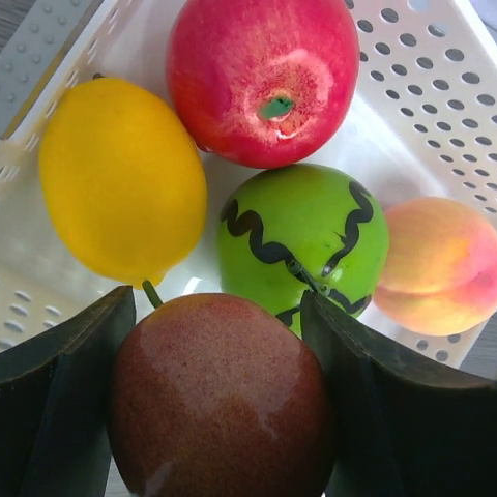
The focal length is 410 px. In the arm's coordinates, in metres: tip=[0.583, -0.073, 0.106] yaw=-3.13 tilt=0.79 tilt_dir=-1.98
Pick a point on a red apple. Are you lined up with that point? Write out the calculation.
Red apple: at (263, 72)
Going straight down, the gripper lands at: (215, 296)
Error right in the picture: about 0.017 m
Error up in the picture: about 0.080 m
Picture right, in the arm's axes = (cos(yaw), sin(yaw)) = (cos(-3.13), sin(-3.13)) = (-1.000, -0.012)
Picture up, in the arm's axes = (-sin(yaw), cos(yaw)) = (0.012, -1.000)
Move = error right * picture right + error up * picture up = 0.017 * (-1.000, -0.012) + 0.080 * (0.012, -1.000) = (-0.016, -0.080) m
New position = tip + move = (0.583, -0.073) + (-0.016, -0.080) = (0.567, -0.153) m
Length of the move = sqrt((-0.016)^2 + (-0.080)^2) = 0.082 m
Lined up (within 0.02 m)? 0.082 >= 0.02, so no
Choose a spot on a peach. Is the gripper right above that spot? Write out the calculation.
Peach: at (444, 264)
Going straight down, the gripper lands at: (215, 296)
Error right in the picture: about 0.131 m
Error up in the picture: about 0.001 m
Picture right, in the arm's axes = (cos(yaw), sin(yaw)) = (cos(-3.13), sin(-3.13)) = (-1.000, -0.012)
Picture up, in the arm's axes = (-sin(yaw), cos(yaw)) = (0.012, -1.000)
Move = error right * picture right + error up * picture up = 0.131 * (-1.000, -0.012) + 0.001 * (0.012, -1.000) = (-0.131, -0.003) m
New position = tip + move = (0.583, -0.073) + (-0.131, -0.003) = (0.452, -0.076) m
Length of the move = sqrt((-0.131)^2 + (-0.003)^2) = 0.131 m
Lined up (within 0.02 m)? 0.131 >= 0.02, so no
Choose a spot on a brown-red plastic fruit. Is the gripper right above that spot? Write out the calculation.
Brown-red plastic fruit: at (222, 398)
Going straight down, the gripper lands at: (215, 296)
Error right in the picture: about -0.022 m
Error up in the picture: about -0.005 m
Picture right, in the arm's axes = (cos(yaw), sin(yaw)) = (cos(-3.13), sin(-3.13)) = (-1.000, -0.012)
Picture up, in the arm's axes = (-sin(yaw), cos(yaw)) = (0.012, -1.000)
Move = error right * picture right + error up * picture up = -0.022 * (-1.000, -0.012) + (-0.005) * (0.012, -1.000) = (0.022, 0.005) m
New position = tip + move = (0.583, -0.073) + (0.022, 0.005) = (0.605, -0.068) m
Length of the move = sqrt(0.022^2 + 0.005^2) = 0.023 m
Lined up (within 0.02 m)? 0.023 >= 0.02, so no
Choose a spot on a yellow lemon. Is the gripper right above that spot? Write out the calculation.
Yellow lemon: at (120, 176)
Going straight down, the gripper lands at: (215, 296)
Error right in the picture: about -0.030 m
Error up in the picture: about 0.043 m
Picture right, in the arm's axes = (cos(yaw), sin(yaw)) = (cos(-3.13), sin(-3.13)) = (-1.000, -0.012)
Picture up, in the arm's axes = (-sin(yaw), cos(yaw)) = (0.012, -1.000)
Move = error right * picture right + error up * picture up = -0.030 * (-1.000, -0.012) + 0.043 * (0.012, -1.000) = (0.031, -0.043) m
New position = tip + move = (0.583, -0.073) + (0.031, -0.043) = (0.614, -0.116) m
Length of the move = sqrt(0.031^2 + (-0.043)^2) = 0.053 m
Lined up (within 0.02 m)? 0.053 >= 0.02, so no
